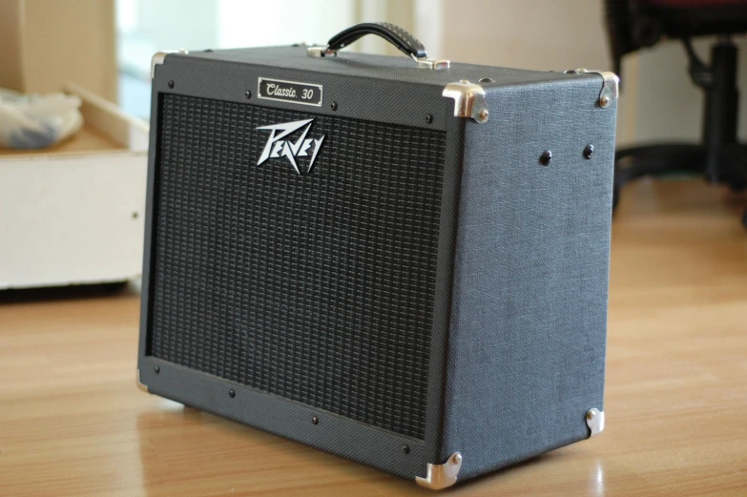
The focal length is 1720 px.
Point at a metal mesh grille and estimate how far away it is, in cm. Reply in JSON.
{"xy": [299, 258], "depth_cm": 201.0}
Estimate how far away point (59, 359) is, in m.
2.40
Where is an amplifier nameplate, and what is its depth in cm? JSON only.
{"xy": [289, 92], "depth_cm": 199.3}
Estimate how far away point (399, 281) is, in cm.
191.7
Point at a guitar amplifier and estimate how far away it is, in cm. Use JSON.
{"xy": [379, 252], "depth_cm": 193.1}
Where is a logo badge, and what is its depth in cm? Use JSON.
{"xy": [289, 145], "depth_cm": 200.4}
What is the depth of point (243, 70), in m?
2.04
